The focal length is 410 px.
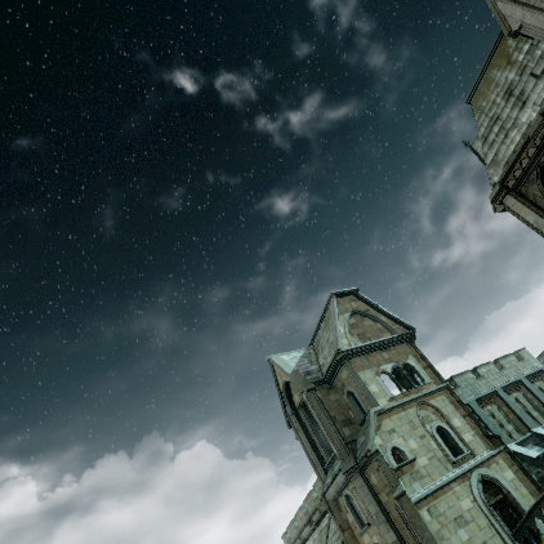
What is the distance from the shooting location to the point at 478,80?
72.7ft

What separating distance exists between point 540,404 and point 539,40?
24430 mm

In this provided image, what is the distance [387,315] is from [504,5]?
1833cm

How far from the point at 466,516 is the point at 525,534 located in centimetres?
253

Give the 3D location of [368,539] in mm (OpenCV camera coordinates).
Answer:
(5272, 14238, 21404)

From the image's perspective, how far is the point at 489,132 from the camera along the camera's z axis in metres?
20.6

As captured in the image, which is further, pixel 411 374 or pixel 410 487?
pixel 411 374

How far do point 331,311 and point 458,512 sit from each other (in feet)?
43.5

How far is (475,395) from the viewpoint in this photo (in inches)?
1088

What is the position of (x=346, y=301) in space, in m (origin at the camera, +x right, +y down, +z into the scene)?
(5.42, 2.05, 28.40)

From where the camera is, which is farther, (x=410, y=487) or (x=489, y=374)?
(x=489, y=374)

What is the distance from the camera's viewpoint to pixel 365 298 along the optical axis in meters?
28.5

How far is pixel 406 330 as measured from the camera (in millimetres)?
27341

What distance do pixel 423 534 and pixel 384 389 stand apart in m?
7.60

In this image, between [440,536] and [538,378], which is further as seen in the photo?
[538,378]

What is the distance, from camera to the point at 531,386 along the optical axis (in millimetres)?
29409

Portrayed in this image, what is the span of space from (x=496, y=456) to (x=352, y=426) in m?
8.02

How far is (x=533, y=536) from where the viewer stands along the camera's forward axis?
60.0ft

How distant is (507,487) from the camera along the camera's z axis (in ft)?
64.9

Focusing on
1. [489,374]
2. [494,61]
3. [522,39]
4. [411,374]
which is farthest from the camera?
[489,374]

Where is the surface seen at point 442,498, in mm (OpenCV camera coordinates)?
(8300, 10842, 18843)

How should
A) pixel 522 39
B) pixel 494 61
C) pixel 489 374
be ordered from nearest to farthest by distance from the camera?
1. pixel 522 39
2. pixel 494 61
3. pixel 489 374

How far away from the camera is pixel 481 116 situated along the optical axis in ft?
70.7
